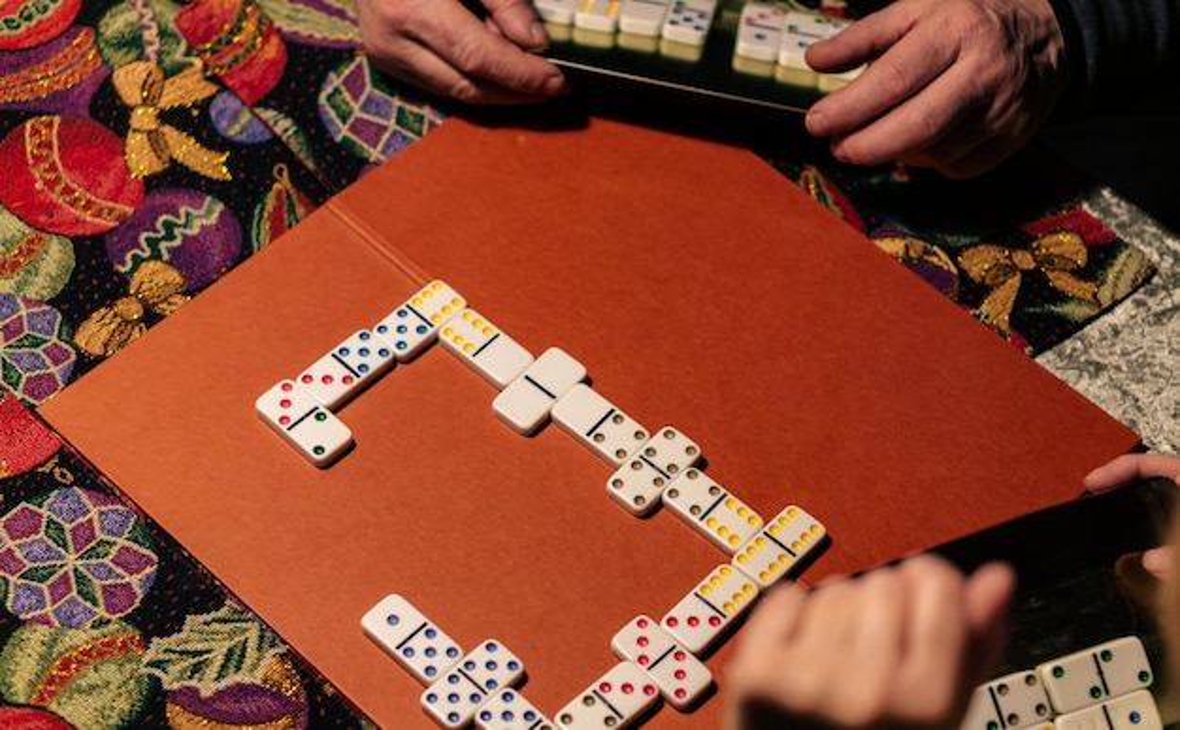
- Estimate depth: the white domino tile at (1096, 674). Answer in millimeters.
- I'd estimate 952 millimeters.
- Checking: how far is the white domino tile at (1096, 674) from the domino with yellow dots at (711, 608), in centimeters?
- They're about 17.1 centimeters apart.
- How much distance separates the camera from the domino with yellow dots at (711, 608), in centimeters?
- Depth: 97.5 centimeters.
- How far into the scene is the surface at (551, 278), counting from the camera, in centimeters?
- 108.3 centimeters.
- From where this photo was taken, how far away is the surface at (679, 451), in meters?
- Maybe 1.022 meters.
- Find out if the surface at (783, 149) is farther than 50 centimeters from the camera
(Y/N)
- Y.
